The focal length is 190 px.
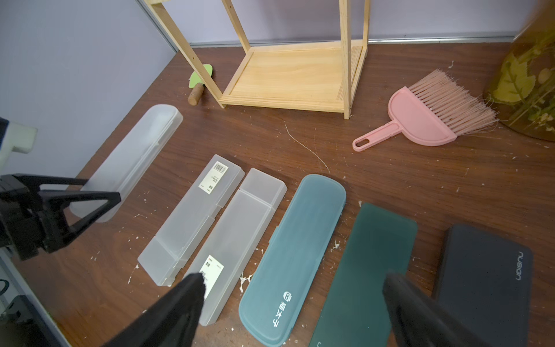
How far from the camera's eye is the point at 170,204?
40.9cm

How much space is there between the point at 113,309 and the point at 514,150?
2.194 ft

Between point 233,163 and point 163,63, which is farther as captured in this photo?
point 163,63

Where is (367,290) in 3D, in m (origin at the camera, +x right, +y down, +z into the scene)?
(0.095, 0.127, 0.228)

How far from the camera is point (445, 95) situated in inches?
13.01

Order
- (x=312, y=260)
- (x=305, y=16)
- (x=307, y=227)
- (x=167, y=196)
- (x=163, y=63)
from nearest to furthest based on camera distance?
(x=312, y=260), (x=307, y=227), (x=167, y=196), (x=305, y=16), (x=163, y=63)

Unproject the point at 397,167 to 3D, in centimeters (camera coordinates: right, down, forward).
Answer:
(17.3, -1.0, 30.5)

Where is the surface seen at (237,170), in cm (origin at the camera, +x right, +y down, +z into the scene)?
(-9.3, -0.6, 37.1)

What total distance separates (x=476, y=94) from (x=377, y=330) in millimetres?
372

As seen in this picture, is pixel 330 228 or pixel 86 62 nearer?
pixel 330 228

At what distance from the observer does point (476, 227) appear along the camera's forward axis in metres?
0.24

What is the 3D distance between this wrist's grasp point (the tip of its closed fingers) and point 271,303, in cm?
19.2

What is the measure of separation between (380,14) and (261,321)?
574 mm

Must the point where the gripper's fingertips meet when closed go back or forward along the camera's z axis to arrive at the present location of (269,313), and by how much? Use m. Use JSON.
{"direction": "forward", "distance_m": 0.153}

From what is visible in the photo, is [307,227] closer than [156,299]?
Yes

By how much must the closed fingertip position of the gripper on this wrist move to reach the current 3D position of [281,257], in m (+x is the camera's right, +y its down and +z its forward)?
(-0.008, 0.061, 0.184)

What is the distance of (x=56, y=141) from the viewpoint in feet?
1.70

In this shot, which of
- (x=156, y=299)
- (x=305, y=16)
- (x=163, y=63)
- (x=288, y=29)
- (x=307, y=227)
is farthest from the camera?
(x=163, y=63)

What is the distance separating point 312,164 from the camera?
1.149 ft

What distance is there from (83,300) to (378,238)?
524 millimetres

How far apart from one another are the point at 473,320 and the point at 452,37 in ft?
1.52

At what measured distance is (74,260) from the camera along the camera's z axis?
40.9 centimetres

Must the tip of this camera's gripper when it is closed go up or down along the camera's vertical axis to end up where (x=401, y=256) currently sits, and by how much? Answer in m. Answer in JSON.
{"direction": "down", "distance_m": 0.040}

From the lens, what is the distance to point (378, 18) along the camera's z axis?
1.391 feet

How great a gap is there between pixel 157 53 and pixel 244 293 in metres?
0.81

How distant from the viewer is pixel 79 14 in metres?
0.52

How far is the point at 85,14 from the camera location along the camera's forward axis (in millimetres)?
524
